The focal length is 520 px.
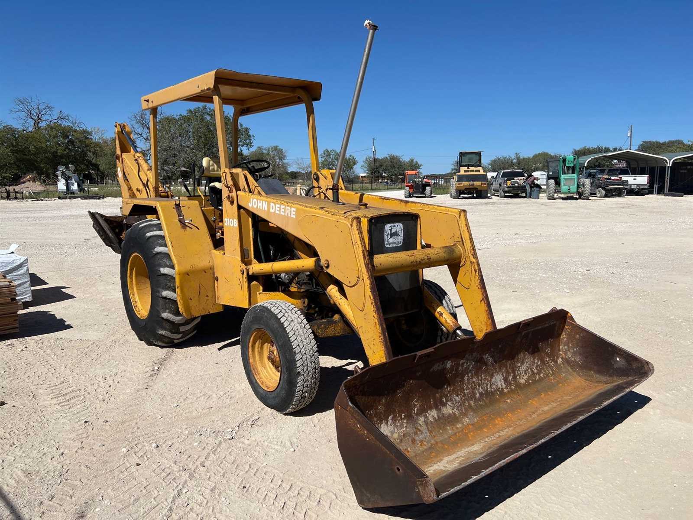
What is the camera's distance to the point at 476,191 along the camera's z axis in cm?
3173

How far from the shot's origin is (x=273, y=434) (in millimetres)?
3639

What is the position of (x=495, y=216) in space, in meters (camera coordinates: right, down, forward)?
(5.63, -1.63, 19.72)

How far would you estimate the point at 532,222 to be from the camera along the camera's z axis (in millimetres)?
17656

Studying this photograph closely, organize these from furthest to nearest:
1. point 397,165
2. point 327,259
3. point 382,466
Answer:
point 397,165 > point 327,259 > point 382,466

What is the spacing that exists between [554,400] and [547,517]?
105cm

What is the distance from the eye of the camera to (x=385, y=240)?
3.75 meters

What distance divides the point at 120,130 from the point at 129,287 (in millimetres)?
2424

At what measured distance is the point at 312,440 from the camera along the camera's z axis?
3.57 metres

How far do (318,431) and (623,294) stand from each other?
5.44 meters

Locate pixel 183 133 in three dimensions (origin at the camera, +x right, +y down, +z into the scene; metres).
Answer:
(-9.20, -7.12, 29.41)

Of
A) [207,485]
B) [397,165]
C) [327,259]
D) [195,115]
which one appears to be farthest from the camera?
[397,165]

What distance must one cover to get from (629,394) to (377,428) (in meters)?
2.63

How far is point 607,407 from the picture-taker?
4.00m

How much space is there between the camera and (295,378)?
11.7ft

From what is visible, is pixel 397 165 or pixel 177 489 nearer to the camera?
pixel 177 489

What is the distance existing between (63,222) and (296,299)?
52.7ft

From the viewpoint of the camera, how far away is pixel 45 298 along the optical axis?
726 centimetres

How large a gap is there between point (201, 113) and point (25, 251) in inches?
648

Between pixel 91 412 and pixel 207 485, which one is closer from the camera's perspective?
pixel 207 485

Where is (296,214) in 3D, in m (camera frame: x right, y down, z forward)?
(-0.38, -0.34, 3.91)

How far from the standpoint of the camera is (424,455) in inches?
122

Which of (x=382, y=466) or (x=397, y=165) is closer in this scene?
(x=382, y=466)
